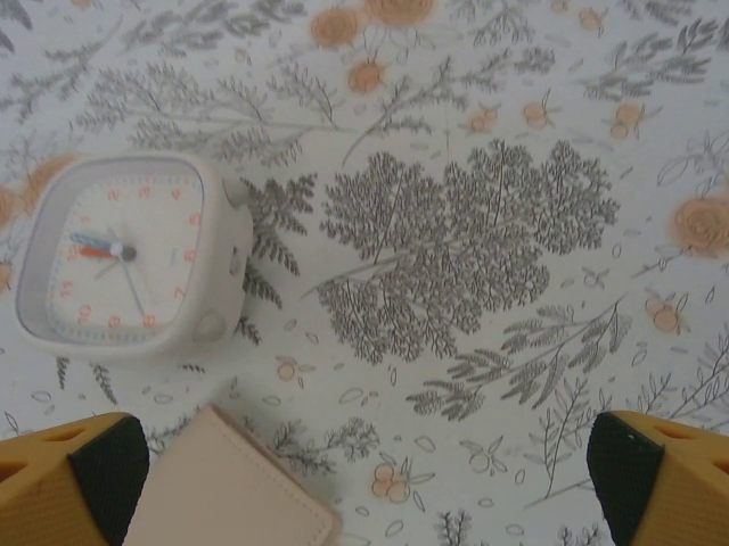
the spot at (246,59) depth beyond the wallet @ (234,488) (millimeters)	62
estimated 3D distance, the spot at (625,312) to the wallet @ (234,488) (millimeters)	193
distance between the clock @ (124,255) and the spot at (171,377) (millimeters)	61
distant one of the spot at (490,135), the clock @ (124,255)	spot at (490,135)
the spot at (270,72) range from camera (millimeters)	251
the spot at (194,232) distance from viewpoint (millimeters)	188
